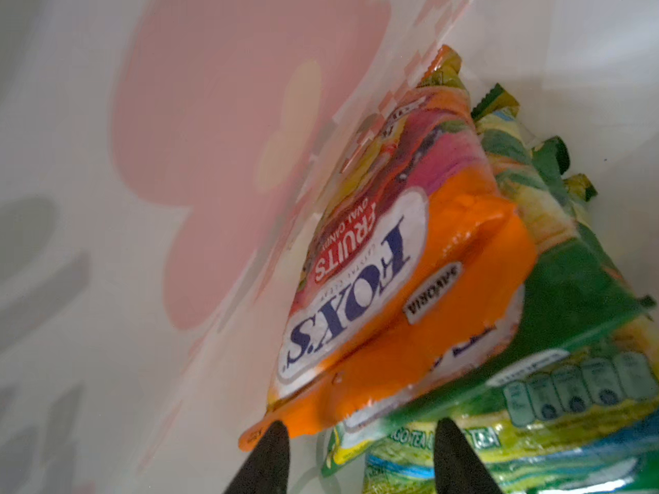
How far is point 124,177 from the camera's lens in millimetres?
66

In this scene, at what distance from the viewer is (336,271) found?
131mm

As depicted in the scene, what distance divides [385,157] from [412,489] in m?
0.133

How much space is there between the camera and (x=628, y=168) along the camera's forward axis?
0.162 metres

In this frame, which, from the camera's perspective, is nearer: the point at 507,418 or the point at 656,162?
the point at 507,418

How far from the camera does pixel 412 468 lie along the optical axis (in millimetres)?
143

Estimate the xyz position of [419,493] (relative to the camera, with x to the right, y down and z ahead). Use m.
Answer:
(0.039, 0.097, 0.144)

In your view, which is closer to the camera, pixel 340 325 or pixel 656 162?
pixel 340 325

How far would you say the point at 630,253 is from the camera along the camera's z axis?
6.19 inches

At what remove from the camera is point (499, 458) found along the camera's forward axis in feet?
0.357

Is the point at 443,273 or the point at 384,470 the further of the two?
the point at 384,470

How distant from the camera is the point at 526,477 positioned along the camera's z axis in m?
0.108

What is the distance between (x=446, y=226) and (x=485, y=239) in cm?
1.1

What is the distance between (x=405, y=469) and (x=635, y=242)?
0.149 m

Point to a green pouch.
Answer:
[570, 361]

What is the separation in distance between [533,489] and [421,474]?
4.5 cm

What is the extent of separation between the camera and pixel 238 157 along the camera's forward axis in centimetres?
9.4

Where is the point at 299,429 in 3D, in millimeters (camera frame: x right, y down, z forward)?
(-9, 56, 115)

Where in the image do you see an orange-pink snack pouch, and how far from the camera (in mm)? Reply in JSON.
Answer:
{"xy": [388, 297], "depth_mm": 108}
